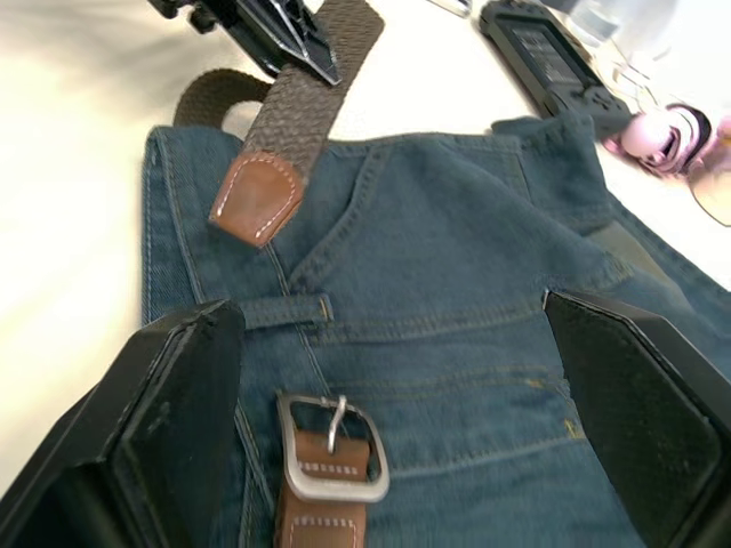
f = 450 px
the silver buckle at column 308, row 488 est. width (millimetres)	40
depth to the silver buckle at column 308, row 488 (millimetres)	158
